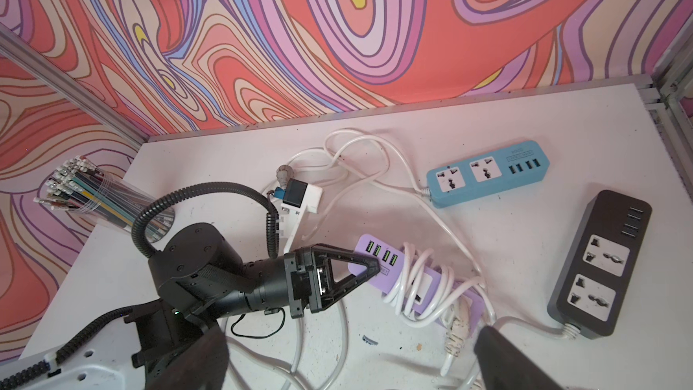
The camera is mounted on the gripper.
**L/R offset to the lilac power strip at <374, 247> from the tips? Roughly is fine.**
0.03 m to the right

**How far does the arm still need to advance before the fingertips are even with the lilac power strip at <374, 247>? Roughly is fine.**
0.21 m

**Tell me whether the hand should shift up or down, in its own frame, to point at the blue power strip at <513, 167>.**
down

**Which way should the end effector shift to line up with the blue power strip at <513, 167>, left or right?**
right

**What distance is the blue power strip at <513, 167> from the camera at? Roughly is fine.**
0.38 m

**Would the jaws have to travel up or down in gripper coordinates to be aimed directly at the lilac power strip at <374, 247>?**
down

